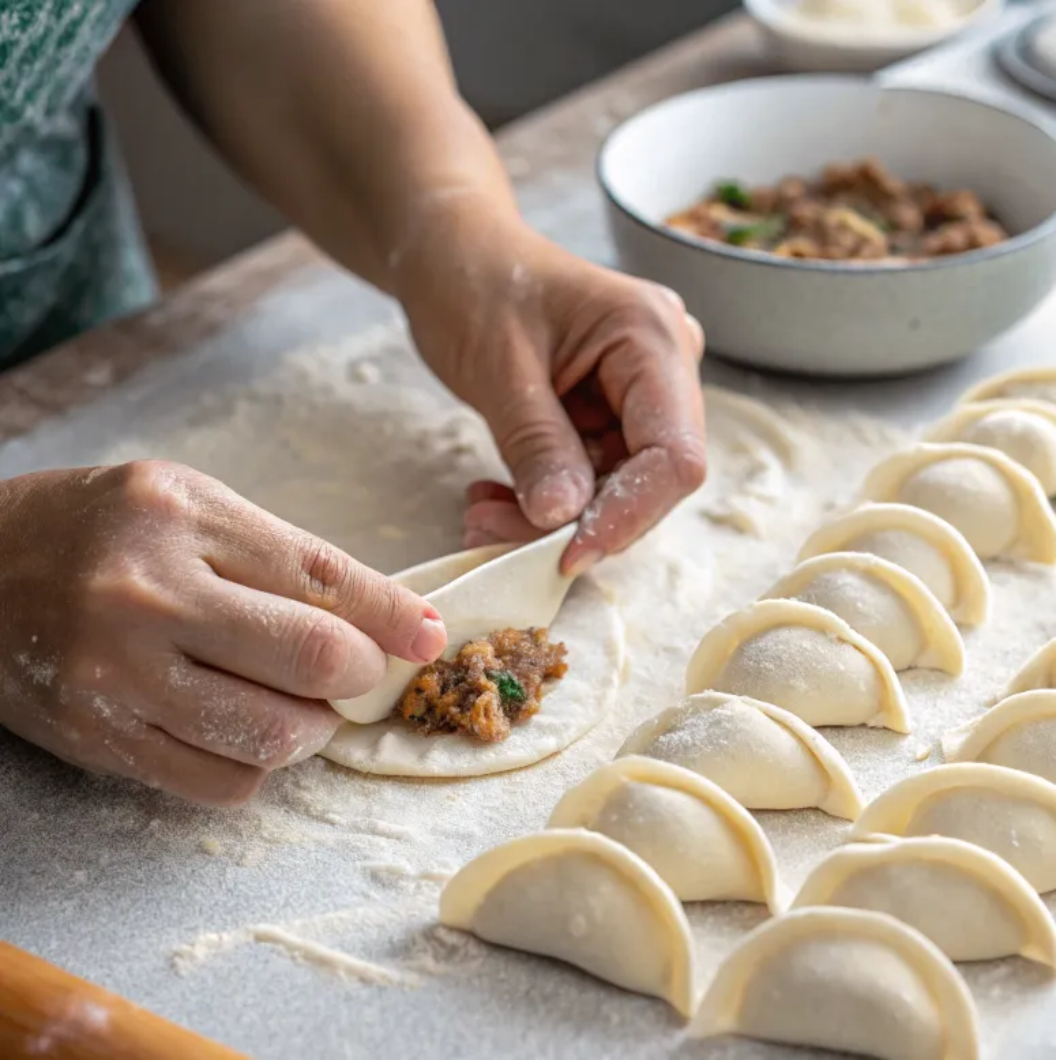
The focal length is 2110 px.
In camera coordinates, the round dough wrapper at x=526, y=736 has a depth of 0.721 meters.
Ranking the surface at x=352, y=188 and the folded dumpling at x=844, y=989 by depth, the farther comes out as the surface at x=352, y=188.
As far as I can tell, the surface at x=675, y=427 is 0.785 meters from the camera.
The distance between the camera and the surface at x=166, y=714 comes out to 0.662 meters.
